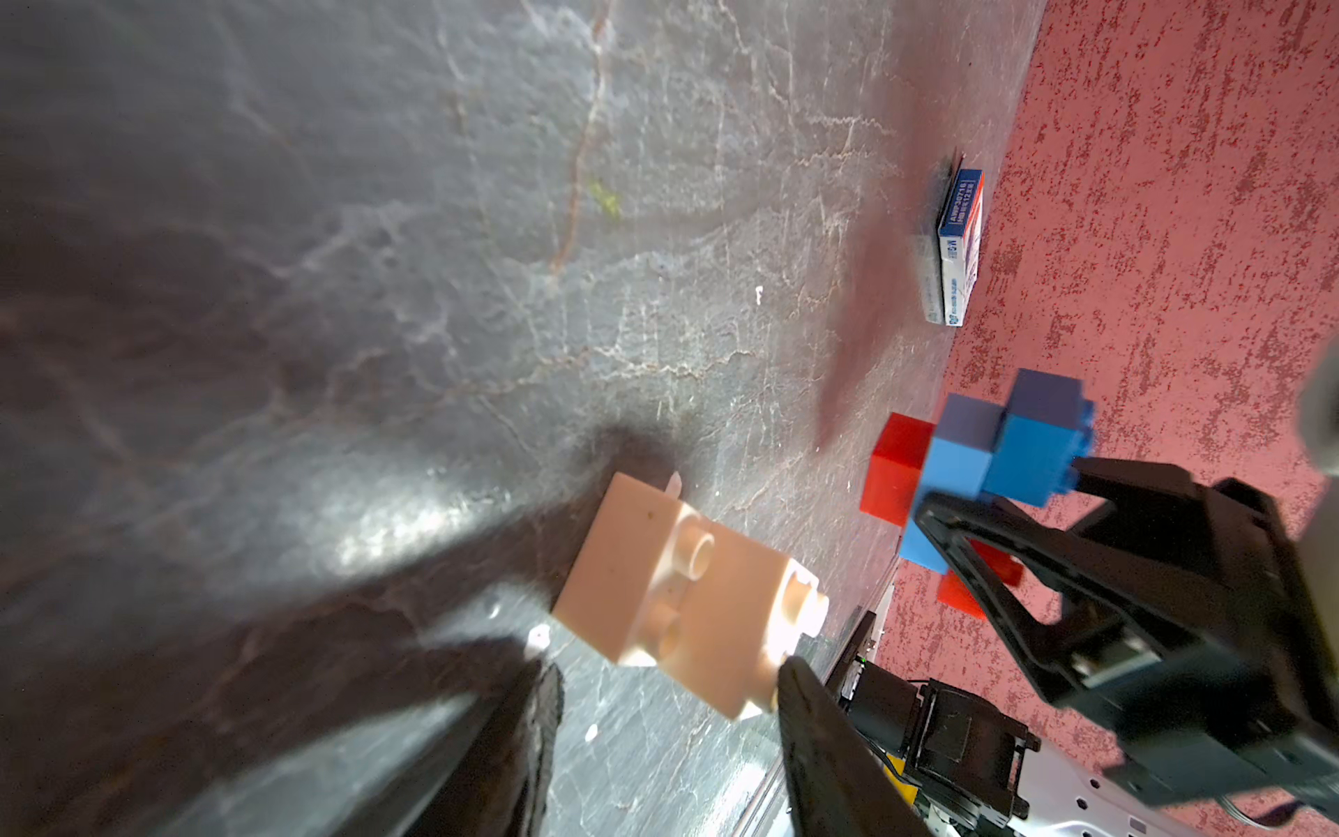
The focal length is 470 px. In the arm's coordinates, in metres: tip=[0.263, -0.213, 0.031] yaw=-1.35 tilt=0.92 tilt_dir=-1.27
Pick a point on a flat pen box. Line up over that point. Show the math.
Flat pen box: at (957, 245)
Where the gripper would land: (665, 683)
Offset right in the picture ≈ 0.363 m
Offset up in the picture ≈ 0.056 m
Picture right, in the arm's axes = (cos(yaw), sin(yaw)) = (cos(-1.35), sin(-1.35)) = (0.219, -0.976)
Picture up, in the arm's axes = (-sin(yaw), cos(yaw)) = (0.976, 0.219)
Move = offset right * picture right + offset up * picture up = 0.363 * (0.219, -0.976) + 0.056 * (0.976, 0.219) = (0.134, -0.342) m
Goal = tip + move = (0.263, -0.213) + (0.134, -0.342) = (0.397, -0.555) m
Length of the move = sqrt(0.134^2 + (-0.342)^2) = 0.367 m
Lined up to begin with (within 0.02 m)? 0.367 >= 0.02, so no
